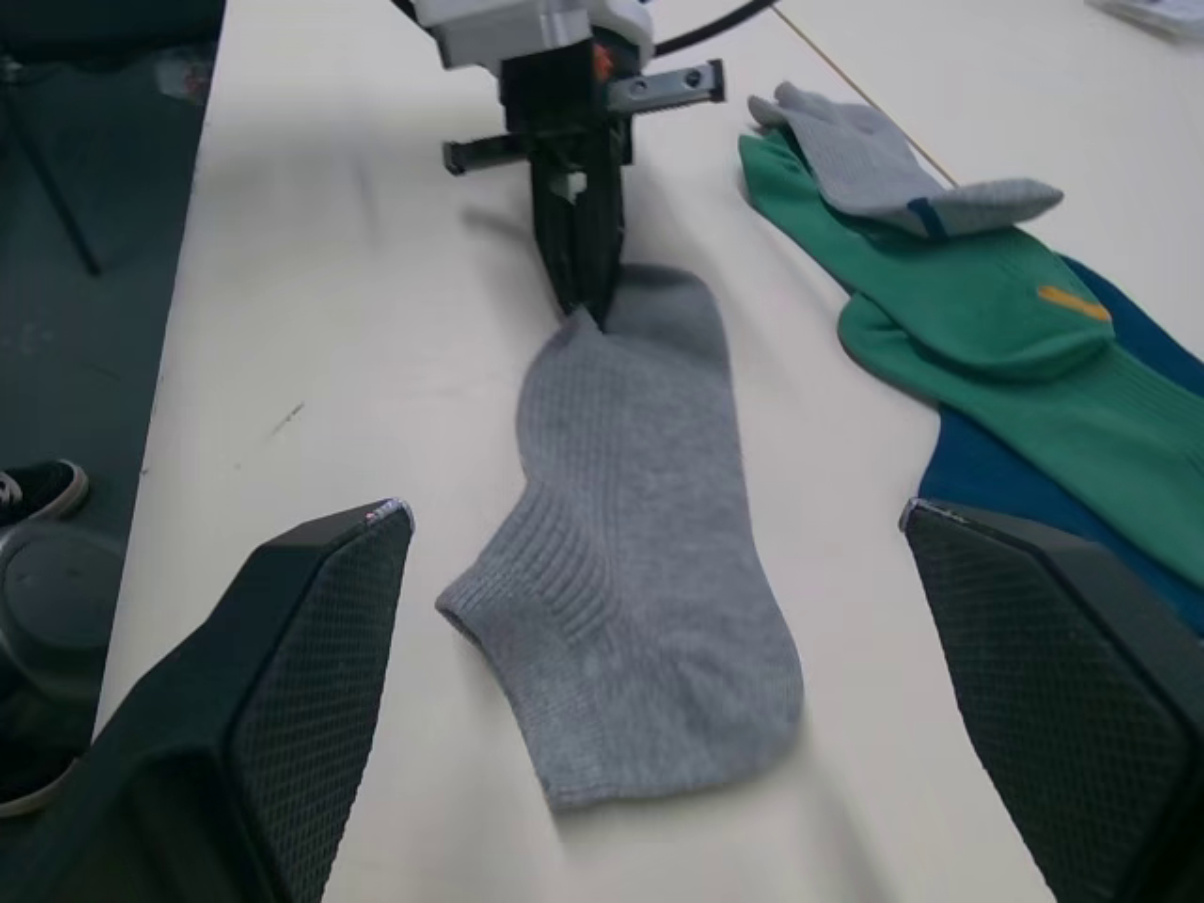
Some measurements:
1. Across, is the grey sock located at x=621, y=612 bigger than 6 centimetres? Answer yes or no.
yes
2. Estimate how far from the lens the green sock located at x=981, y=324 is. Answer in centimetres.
29.8 centimetres
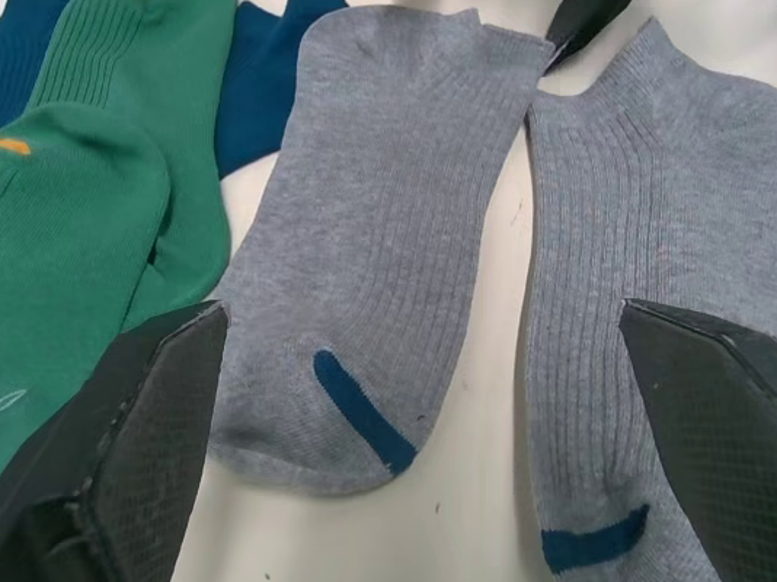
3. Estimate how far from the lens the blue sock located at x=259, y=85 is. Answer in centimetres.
24.3 centimetres
